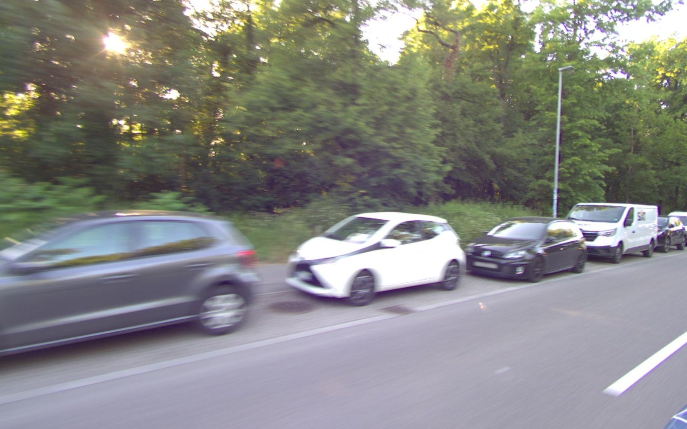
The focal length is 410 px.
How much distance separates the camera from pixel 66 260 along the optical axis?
4.35 metres

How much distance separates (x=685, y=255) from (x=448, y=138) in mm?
10522

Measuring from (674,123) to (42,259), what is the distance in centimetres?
3684

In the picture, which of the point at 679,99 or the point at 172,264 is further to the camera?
the point at 679,99

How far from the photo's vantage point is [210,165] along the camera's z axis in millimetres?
20599

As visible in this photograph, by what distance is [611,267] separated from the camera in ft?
38.7

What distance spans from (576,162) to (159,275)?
2273 cm

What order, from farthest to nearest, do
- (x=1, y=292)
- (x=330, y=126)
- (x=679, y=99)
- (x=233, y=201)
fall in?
(x=679, y=99) → (x=233, y=201) → (x=330, y=126) → (x=1, y=292)

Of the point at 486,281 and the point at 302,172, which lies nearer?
the point at 486,281

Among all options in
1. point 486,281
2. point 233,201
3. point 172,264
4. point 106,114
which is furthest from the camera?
point 233,201

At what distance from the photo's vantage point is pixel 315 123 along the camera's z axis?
11.7 m

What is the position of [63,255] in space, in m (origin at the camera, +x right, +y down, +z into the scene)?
(-3.51, 0.50, 5.29)

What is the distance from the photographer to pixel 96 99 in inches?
374

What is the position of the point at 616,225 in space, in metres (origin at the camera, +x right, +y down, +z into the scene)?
(8.80, 0.34, 13.13)

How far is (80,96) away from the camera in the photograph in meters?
9.04

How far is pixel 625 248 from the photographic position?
13554mm

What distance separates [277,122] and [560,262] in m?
8.22

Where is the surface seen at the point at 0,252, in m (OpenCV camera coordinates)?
(-3.35, 0.36, 4.14)

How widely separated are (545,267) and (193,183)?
14710mm

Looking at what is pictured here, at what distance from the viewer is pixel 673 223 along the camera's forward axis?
711 inches

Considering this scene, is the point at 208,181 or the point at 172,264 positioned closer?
the point at 172,264

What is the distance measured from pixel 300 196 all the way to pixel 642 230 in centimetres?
1459

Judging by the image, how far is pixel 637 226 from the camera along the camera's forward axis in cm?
1410
